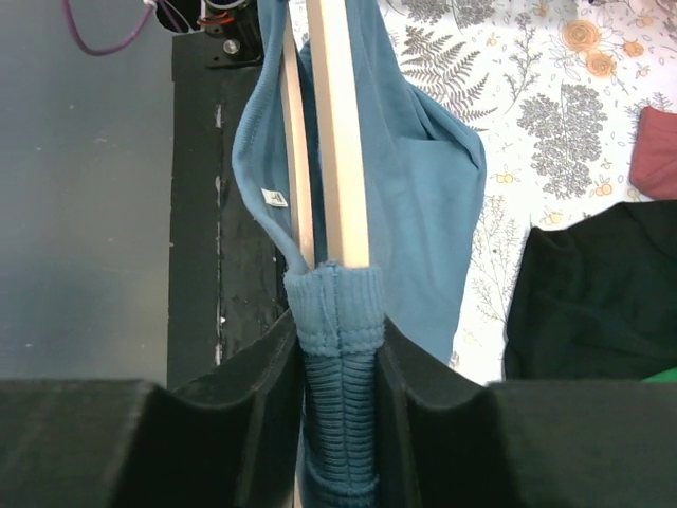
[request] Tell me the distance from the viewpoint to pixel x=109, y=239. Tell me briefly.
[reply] The camera is separated from pixel x=109, y=239 by 46.0 centimetres.
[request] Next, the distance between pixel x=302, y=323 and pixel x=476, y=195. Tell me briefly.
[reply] The estimated distance from pixel x=476, y=195 to pixel x=302, y=323 is 35.2 centimetres.
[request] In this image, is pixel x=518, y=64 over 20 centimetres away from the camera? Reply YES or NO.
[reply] YES
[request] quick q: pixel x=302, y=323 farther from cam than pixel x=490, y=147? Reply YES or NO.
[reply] NO
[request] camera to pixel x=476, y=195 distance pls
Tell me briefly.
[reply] The camera is separated from pixel x=476, y=195 by 41.3 centimetres.
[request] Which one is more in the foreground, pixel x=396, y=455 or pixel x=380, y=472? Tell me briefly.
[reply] Pixel x=396, y=455 and pixel x=380, y=472 differ in depth, and the closer of them is pixel x=396, y=455.
